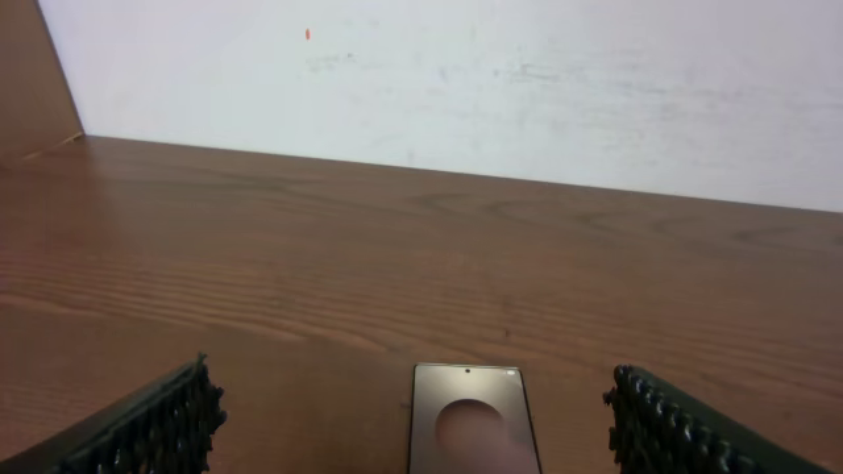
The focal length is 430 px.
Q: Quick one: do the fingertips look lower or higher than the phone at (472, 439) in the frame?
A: higher
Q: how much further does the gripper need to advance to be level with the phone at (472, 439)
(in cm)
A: 11.1
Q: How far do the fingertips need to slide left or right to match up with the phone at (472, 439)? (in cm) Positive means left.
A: -3.0
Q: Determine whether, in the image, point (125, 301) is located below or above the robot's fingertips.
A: above
